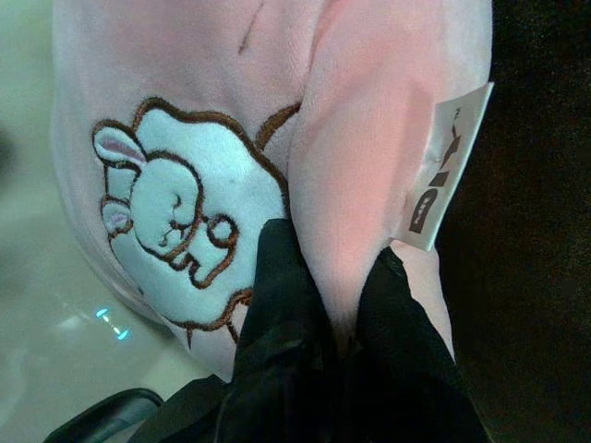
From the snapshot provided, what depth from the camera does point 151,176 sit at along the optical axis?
110mm

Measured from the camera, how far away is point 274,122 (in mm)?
85

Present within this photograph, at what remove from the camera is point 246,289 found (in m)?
0.10

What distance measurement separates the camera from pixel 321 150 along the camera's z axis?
7.7 cm

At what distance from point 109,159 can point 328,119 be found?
0.08 metres

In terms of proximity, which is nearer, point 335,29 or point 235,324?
point 335,29

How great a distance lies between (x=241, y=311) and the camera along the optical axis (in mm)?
108

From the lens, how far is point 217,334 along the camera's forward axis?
4.42 inches

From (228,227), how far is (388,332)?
53mm

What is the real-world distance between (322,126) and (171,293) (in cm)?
7.1

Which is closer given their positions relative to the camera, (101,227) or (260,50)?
(260,50)

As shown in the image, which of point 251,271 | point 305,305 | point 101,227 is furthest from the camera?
point 101,227

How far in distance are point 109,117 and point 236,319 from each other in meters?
0.07

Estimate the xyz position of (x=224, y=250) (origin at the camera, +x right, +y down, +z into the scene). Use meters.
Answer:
(-0.020, 0.009, 0.103)

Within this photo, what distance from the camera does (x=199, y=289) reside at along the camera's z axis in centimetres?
11.0

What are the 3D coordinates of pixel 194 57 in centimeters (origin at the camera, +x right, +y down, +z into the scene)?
(-2.5, -3.9, 9.2)

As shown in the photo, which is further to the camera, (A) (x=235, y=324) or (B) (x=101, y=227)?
(B) (x=101, y=227)

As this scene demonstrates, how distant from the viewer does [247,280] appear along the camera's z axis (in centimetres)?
10.3

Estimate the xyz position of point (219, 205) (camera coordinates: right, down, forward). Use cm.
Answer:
(-2.0, -0.3, 9.9)

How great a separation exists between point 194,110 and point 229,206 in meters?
0.03

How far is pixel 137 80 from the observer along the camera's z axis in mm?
103

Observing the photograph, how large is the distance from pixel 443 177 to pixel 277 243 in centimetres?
3.8

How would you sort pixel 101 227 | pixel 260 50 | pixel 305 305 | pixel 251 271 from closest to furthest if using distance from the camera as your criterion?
pixel 305 305, pixel 260 50, pixel 251 271, pixel 101 227
